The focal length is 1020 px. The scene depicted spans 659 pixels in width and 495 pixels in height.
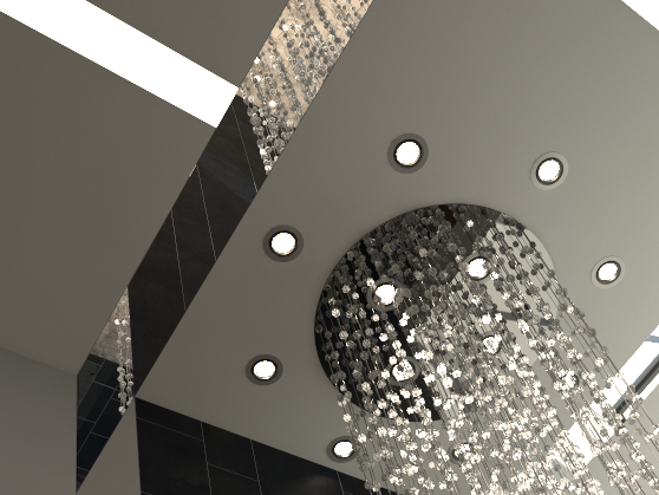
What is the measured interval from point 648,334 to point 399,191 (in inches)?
68.9

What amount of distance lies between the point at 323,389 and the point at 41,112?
1.90 metres

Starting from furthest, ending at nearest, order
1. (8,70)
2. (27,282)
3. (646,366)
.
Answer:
(646,366)
(27,282)
(8,70)

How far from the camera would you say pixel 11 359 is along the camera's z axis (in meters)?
4.90

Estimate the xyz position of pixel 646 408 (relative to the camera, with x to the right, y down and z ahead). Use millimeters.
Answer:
(1875, 928, 5848)

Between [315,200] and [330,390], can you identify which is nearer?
[315,200]

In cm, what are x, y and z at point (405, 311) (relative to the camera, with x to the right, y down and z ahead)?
(34, 28, 460)

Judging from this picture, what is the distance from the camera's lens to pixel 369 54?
460cm

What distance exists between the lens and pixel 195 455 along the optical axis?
5.04 metres

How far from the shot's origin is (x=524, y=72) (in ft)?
15.6

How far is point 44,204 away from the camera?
4.67 m

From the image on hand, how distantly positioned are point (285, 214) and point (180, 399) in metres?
1.14

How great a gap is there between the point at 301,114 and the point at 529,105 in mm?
1048

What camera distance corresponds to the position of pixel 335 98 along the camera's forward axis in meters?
4.66

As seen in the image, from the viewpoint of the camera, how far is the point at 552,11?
15.2 feet

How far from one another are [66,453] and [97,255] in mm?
903

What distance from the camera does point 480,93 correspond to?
15.6 ft

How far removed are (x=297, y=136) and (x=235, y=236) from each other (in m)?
0.55

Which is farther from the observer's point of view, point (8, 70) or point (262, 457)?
point (262, 457)

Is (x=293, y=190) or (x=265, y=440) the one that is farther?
(x=265, y=440)

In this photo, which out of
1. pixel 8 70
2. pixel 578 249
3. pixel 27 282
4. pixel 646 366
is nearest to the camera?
pixel 8 70

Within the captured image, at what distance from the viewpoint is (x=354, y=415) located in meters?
4.44

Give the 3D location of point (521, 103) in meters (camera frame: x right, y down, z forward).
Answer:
(0.88, -0.64, 4.82)
